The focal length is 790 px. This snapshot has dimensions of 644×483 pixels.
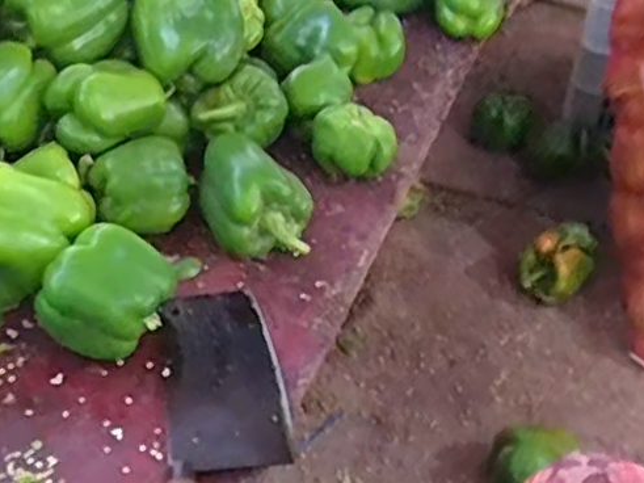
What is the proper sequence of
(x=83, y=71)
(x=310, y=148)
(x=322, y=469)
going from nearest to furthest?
1. (x=83, y=71)
2. (x=310, y=148)
3. (x=322, y=469)

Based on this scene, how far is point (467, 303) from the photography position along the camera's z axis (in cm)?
115.0

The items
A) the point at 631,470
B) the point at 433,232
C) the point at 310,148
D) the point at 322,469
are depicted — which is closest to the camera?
the point at 631,470

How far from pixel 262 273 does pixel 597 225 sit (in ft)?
2.64

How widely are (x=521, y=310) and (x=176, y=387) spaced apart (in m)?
0.67

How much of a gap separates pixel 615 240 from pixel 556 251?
223mm

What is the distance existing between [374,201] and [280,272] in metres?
0.14

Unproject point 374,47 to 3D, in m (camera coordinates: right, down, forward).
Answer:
(0.064, -0.238, 0.971)

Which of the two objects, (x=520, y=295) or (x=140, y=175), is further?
(x=520, y=295)

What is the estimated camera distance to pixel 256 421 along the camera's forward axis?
57.6cm

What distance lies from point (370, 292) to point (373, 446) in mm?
270

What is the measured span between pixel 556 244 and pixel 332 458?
453mm

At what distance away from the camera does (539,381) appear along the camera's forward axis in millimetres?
1029

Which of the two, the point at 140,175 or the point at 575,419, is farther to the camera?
the point at 575,419

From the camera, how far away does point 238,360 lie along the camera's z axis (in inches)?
24.74

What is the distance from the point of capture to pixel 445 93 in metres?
0.99

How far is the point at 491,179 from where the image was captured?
1387mm

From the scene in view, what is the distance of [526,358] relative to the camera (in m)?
1.06

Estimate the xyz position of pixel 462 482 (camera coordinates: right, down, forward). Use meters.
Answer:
(0.159, 0.273, 0.899)

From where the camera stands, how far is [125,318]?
0.58 meters

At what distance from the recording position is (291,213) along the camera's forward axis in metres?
0.70

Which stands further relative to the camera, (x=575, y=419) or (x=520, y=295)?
(x=520, y=295)

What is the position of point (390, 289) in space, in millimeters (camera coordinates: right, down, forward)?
(101, 71, 1166)
